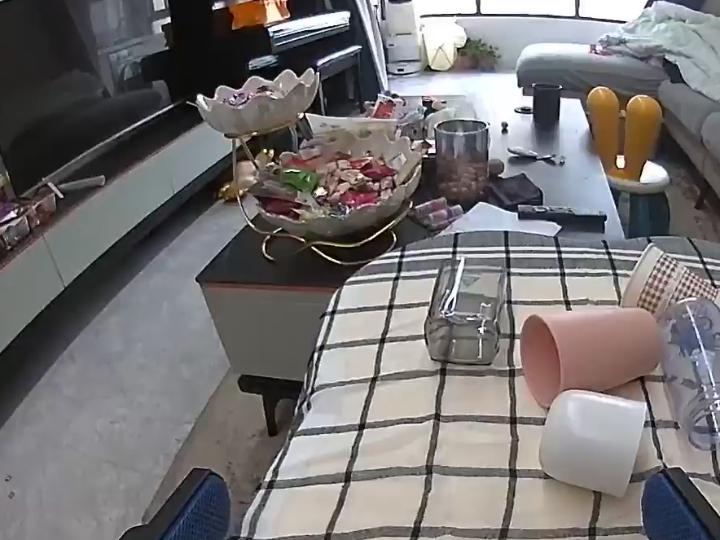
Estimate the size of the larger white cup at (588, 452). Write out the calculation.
Physical size ≈ 6.5 cm
Opposite edges: (580, 488), (602, 393)
Size in pixels = sqrt((602 - 580)^2 + (488 - 393)^2) = 98 px
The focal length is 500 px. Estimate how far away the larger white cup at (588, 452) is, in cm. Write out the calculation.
Distance = focal length * physical size / size in pixels = 500 * 6.5 / 98 = 33.2 cm
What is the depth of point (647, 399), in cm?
40.2
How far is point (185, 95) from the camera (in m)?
2.11
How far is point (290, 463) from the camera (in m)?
0.37
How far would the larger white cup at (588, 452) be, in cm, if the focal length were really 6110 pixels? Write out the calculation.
Distance = focal length * physical size / size in pixels = 6110 * 6.5 / 98 = 405.3 cm
